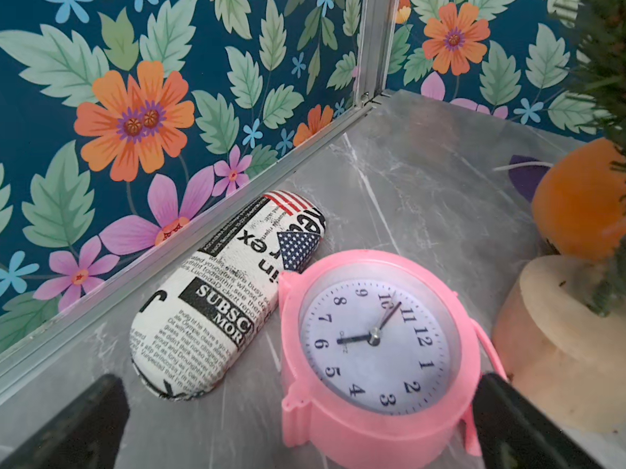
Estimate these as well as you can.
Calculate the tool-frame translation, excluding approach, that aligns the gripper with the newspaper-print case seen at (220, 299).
2.0in left / 2.5in down
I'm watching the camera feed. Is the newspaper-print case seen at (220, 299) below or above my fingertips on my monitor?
Above
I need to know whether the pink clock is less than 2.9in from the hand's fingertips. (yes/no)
No
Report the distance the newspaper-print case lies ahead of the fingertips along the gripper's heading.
About 3.9in
